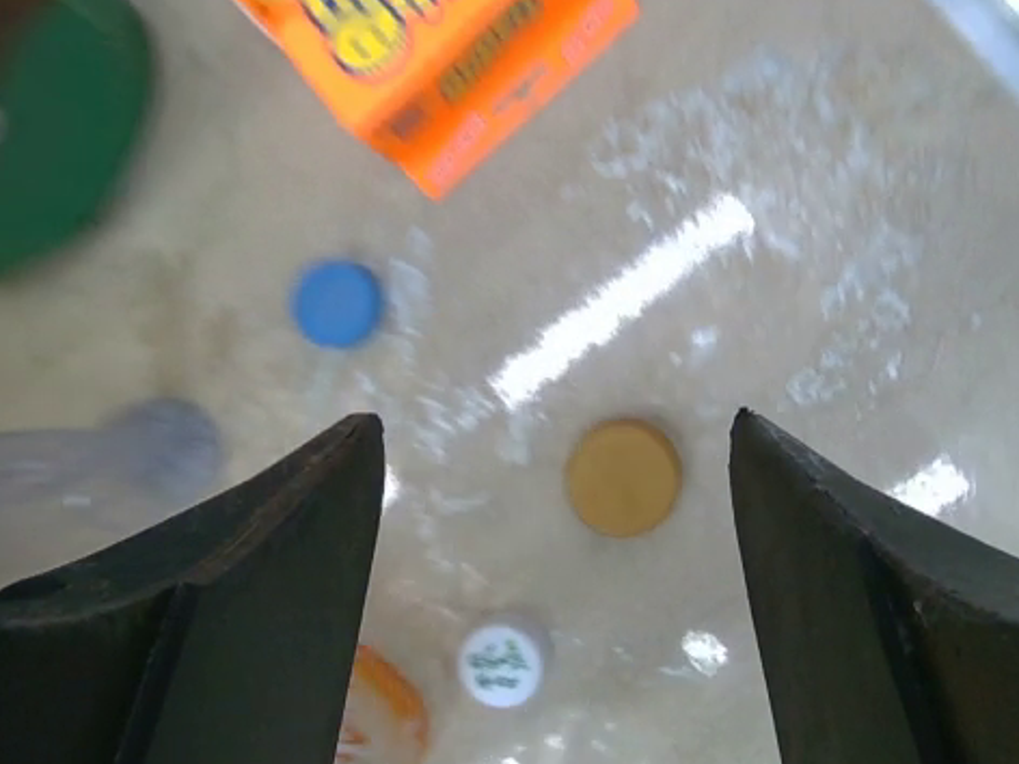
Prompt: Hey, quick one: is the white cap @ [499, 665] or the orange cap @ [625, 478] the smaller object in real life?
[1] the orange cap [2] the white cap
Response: 2

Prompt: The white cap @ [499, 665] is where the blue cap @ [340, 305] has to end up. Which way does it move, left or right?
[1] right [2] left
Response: 1

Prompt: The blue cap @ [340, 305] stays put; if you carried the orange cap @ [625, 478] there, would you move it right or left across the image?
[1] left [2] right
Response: 1

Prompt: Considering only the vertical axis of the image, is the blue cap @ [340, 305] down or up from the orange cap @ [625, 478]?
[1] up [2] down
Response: 1

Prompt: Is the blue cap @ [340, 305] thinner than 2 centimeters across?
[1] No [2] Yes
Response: 1

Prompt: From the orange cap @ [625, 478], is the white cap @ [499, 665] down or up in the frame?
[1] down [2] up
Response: 1

